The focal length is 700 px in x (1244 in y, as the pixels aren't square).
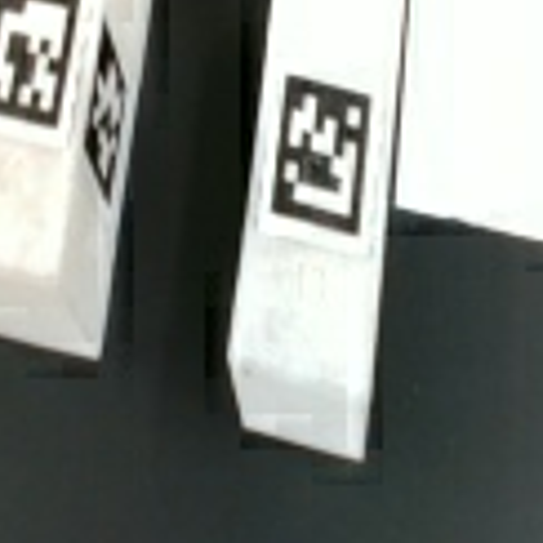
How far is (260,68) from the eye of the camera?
0.636ft

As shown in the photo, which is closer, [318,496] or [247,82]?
[318,496]

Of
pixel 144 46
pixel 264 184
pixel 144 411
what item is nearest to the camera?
pixel 264 184

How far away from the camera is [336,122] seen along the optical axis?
6.13 inches

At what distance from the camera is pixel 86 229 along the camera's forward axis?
0.17 meters

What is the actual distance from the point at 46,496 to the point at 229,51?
0.08m

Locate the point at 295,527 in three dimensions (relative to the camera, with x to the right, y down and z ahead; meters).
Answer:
(0.006, 0.035, 0.167)

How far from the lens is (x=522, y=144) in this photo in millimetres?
183

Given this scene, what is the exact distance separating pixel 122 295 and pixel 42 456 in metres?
0.03

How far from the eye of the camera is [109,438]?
0.574 ft

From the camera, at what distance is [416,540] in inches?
6.45

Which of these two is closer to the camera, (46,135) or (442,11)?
(46,135)

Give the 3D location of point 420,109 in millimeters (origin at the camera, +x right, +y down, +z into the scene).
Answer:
(40, -25, 187)

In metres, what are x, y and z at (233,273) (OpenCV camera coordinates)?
(-0.010, 0.000, 0.182)

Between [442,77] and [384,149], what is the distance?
0.04 meters

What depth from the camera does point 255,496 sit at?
16.9cm

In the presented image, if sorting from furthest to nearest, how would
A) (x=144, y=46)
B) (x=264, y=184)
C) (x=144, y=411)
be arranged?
(x=144, y=46) > (x=144, y=411) > (x=264, y=184)

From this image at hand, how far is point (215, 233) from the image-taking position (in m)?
0.18

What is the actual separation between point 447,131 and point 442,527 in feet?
0.20

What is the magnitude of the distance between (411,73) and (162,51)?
0.07 meters

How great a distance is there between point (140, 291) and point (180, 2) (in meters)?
0.05

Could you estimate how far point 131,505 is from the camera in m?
0.17
